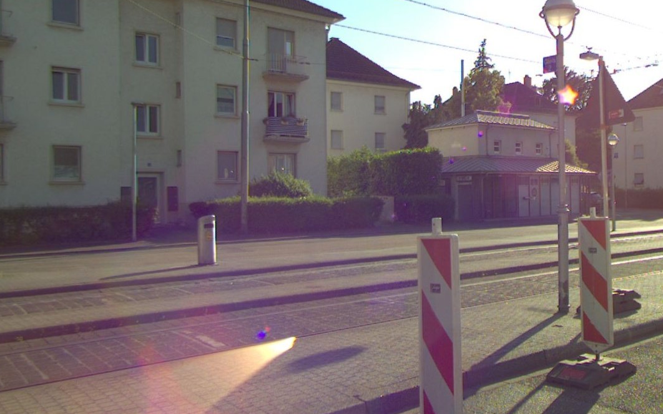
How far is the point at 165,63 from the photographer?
1091 inches

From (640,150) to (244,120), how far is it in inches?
2034

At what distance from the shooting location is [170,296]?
9.56 m

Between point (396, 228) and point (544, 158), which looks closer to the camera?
point (396, 228)

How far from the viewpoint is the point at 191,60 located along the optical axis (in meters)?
27.7

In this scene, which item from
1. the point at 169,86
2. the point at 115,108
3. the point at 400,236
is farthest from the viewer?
the point at 169,86

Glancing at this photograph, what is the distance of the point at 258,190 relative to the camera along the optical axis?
26456 millimetres

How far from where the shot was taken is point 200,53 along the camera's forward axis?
91.6 ft

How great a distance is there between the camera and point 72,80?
999 inches

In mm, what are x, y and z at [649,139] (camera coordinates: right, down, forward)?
(32963, -6671, 60506)

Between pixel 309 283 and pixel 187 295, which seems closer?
pixel 187 295

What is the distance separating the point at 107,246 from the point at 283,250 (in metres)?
6.14

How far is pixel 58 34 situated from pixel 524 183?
23487 mm

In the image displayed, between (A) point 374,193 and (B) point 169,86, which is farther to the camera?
(A) point 374,193

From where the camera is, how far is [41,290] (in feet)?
36.9

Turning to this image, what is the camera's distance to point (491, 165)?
32264 millimetres

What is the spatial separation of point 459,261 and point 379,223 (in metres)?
16.1

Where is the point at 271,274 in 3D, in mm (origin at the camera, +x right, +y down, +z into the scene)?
(-1176, 1299, 12862)

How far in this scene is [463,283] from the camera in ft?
34.4

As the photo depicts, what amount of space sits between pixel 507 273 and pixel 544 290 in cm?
198

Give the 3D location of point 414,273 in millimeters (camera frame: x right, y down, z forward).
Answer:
(1491, 1151, 11063)

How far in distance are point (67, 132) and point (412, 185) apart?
50.7 ft

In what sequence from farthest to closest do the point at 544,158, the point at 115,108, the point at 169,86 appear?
the point at 544,158, the point at 169,86, the point at 115,108
